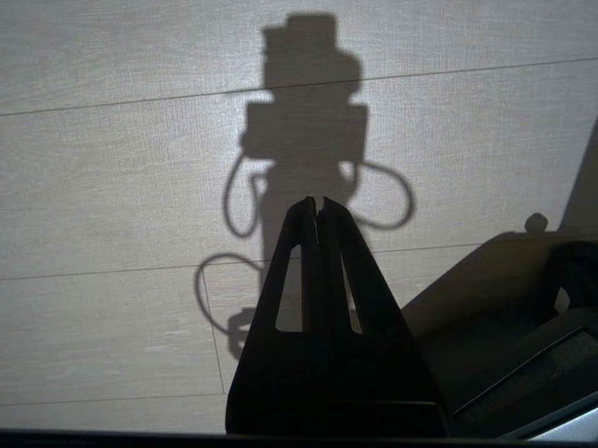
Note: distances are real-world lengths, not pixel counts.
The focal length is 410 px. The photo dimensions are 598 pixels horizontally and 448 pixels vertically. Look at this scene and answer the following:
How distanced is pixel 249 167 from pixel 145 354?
0.296m

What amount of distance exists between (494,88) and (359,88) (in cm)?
14.3

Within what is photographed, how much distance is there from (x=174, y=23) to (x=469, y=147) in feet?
1.118

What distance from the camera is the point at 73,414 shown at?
569 millimetres

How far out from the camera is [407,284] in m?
0.509

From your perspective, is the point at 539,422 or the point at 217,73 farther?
the point at 217,73

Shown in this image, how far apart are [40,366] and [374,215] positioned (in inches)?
19.59

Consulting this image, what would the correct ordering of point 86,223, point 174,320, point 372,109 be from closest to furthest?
point 372,109 → point 86,223 → point 174,320

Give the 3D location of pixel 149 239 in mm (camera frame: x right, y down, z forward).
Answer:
(-181, 19, 483)

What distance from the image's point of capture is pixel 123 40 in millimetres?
413

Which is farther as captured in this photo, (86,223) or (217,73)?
(86,223)

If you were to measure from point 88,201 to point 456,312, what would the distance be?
0.474 meters

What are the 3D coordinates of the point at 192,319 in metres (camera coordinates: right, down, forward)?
(-0.139, 0.124, 0.519)

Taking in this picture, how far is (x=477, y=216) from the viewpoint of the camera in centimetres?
48.3

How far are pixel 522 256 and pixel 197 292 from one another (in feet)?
1.319

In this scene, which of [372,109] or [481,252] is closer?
[372,109]

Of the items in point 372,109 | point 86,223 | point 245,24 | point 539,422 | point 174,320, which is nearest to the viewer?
point 539,422

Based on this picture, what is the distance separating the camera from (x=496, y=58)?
428mm

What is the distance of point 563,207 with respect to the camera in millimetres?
482

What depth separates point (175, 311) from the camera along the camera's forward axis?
515 millimetres

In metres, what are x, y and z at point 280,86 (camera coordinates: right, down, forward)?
(-0.021, -0.146, 0.432)

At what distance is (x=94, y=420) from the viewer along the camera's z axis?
0.573 metres

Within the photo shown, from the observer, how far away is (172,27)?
16.16 inches
